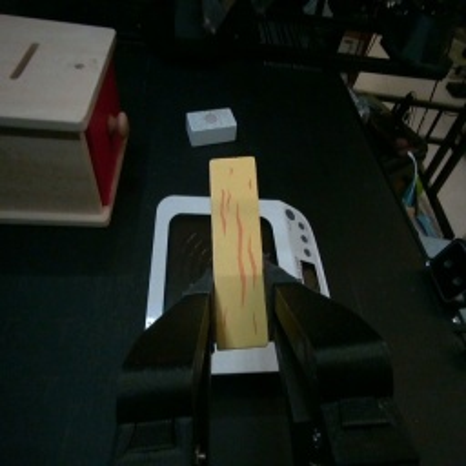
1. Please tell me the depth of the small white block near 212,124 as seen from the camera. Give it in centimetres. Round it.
41 centimetres
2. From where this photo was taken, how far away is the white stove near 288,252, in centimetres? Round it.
30 centimetres
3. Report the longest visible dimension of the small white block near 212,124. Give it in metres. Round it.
0.07 metres
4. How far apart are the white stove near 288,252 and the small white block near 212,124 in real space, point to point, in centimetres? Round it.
20 centimetres
